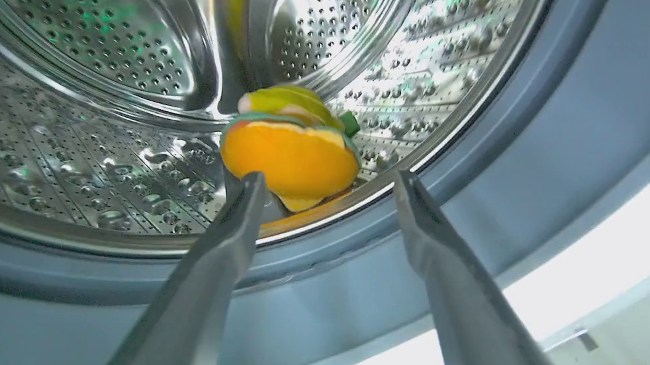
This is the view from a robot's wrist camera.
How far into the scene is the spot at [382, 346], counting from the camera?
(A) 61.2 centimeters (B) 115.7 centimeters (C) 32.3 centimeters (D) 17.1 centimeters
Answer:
D
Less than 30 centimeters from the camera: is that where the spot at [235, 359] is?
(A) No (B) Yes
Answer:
B
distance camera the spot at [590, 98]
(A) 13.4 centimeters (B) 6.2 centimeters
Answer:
A
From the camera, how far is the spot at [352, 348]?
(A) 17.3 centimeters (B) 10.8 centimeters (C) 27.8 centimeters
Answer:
A
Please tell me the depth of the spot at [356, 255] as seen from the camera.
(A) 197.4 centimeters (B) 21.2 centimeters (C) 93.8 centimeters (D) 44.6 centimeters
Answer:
B
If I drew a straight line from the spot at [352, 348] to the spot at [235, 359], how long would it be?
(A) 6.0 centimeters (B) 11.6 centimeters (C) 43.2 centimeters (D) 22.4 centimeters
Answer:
A
